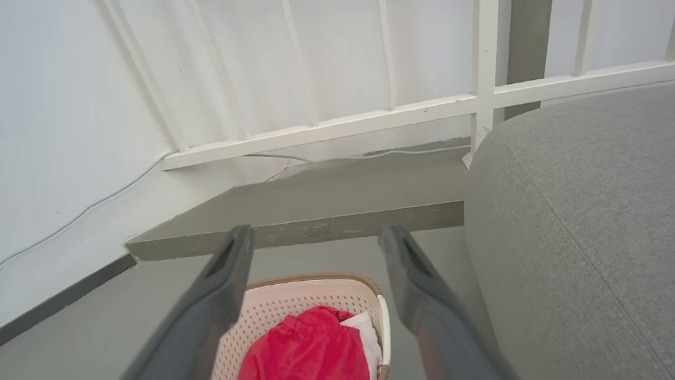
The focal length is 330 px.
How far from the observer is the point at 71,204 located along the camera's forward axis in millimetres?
779

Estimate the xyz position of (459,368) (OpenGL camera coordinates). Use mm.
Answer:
(24, -35, -64)

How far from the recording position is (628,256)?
255 mm

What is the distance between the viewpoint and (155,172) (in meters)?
0.898

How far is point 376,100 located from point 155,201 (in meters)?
0.732

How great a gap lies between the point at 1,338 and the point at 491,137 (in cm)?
124.4

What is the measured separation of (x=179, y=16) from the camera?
0.833 meters

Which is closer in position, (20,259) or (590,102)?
(590,102)

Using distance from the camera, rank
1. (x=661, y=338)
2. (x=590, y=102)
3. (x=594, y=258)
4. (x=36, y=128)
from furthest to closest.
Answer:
1. (x=36, y=128)
2. (x=590, y=102)
3. (x=594, y=258)
4. (x=661, y=338)

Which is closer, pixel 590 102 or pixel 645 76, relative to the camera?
pixel 590 102

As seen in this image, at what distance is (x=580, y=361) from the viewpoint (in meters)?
0.245

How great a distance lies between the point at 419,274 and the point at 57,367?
3.110 feet

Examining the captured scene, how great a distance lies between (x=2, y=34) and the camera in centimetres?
61.2

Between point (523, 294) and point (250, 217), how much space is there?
0.695 metres

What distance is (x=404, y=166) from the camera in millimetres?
943

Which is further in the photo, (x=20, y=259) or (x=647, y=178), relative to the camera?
(x=20, y=259)

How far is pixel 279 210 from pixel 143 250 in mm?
435

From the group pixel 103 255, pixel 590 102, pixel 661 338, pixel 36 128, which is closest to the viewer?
pixel 661 338

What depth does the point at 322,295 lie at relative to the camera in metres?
0.562

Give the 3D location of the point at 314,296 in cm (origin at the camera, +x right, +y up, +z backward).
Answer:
(-4.0, -18.8, -56.6)

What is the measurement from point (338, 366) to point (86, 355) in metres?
0.624

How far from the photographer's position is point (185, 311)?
0.235 feet

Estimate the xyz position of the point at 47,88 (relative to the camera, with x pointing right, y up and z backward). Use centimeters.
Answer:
(-66.9, 23.7, -68.8)
